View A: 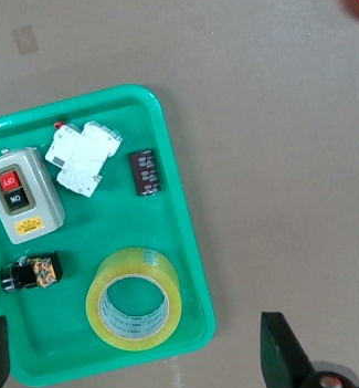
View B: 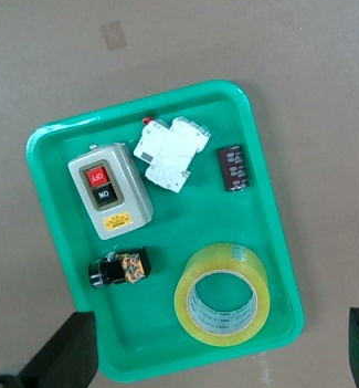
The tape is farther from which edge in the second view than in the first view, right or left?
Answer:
left
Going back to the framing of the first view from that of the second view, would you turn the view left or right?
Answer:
right
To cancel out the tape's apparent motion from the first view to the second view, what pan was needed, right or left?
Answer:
right
